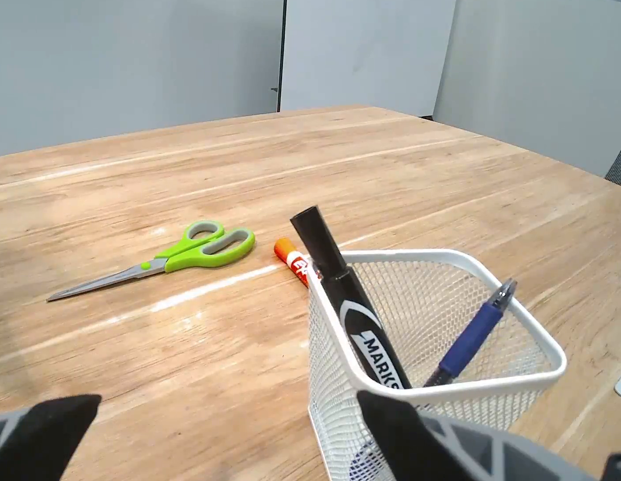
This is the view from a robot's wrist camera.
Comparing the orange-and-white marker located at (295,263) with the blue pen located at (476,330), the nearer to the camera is the blue pen.
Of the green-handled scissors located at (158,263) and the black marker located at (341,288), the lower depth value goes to the black marker.
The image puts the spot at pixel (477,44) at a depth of 265.0 cm.
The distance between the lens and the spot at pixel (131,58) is 181.7 cm.
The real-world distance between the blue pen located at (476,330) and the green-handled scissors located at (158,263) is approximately 27.8 cm.
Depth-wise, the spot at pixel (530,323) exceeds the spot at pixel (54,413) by 12.5 cm.
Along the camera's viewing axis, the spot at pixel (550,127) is 244.9 cm out.
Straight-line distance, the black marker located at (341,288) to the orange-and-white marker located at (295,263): 19.2 cm.
